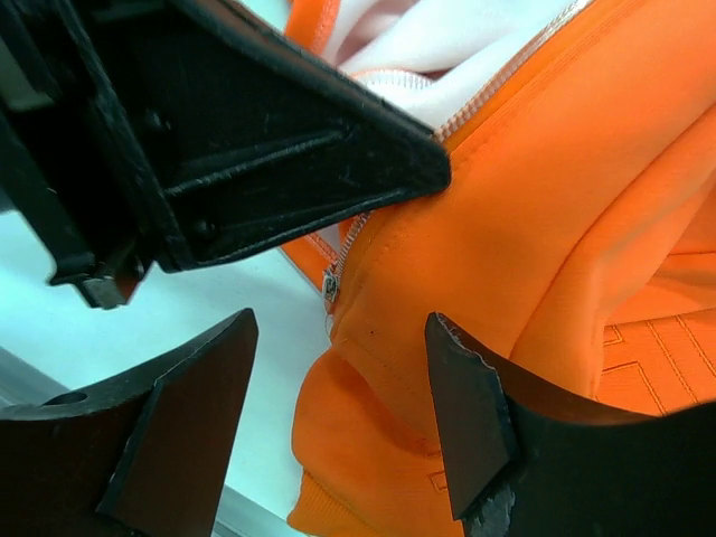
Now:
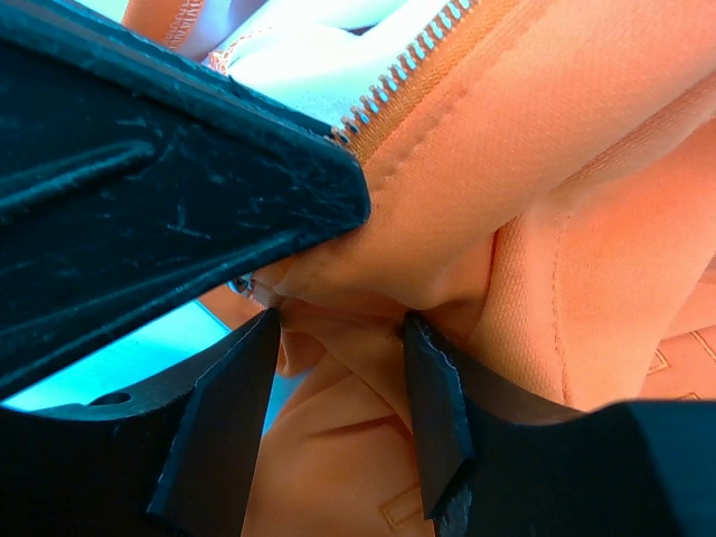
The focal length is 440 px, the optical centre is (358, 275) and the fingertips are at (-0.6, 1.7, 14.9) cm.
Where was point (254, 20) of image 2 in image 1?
[354, 63]
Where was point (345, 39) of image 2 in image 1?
[426, 81]
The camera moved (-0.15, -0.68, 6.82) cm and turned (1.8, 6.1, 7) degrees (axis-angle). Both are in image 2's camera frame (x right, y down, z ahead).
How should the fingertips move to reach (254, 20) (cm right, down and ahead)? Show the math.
In image 1: (354, 63)
Lens distortion: small
Without the rotation = (354, 63) rotated by (-1.8, -6.1, -7) degrees = (282, 83)
Shift in y = 83 - 20 = 63 px
Pixels from centre = 83 - 275 = -192 px
Depth = (focal length · move down - pixels from centre · move ahead) / shift = (440 · (-0.68) - (-192) · 6.82) / 63 = (-299.2 - (-1309.44)) / 63 = 1010.24 / 63 = 16.0 cm
Right of the camera = (x - centre x) · depth / focal length = (254 - 358) · 16.0 / 440 = -3.8 cm
Down from the camera = (y - centre y) · depth / focal length = (20 - 275) · 16.0 / 440 = -9.3 cm
From the fingertips = (right, down, depth) - fingertips = (-3.8, -9.3, 16.0) - (-0.6, 1.7, 14.9) = (-3.2, -11.0, 1.1) cm
Between the fingers? no
